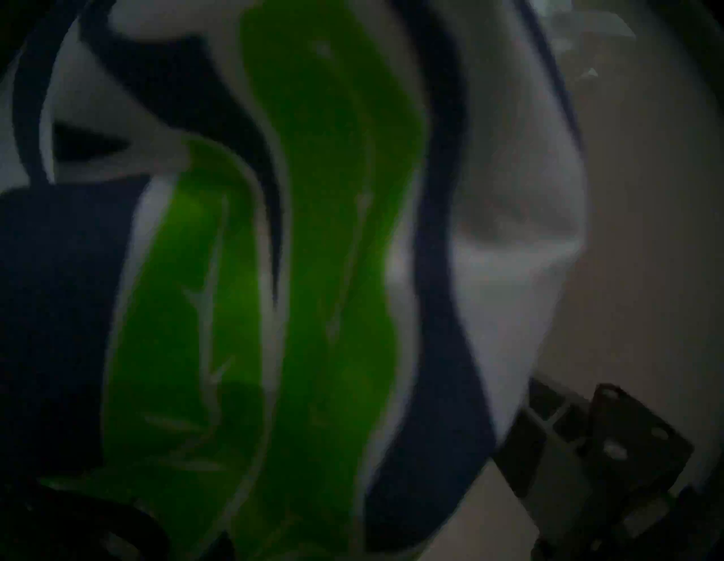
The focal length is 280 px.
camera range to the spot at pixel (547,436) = 5.7 cm
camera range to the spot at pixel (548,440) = 5.7 cm
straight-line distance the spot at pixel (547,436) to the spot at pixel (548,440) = 0.1 cm
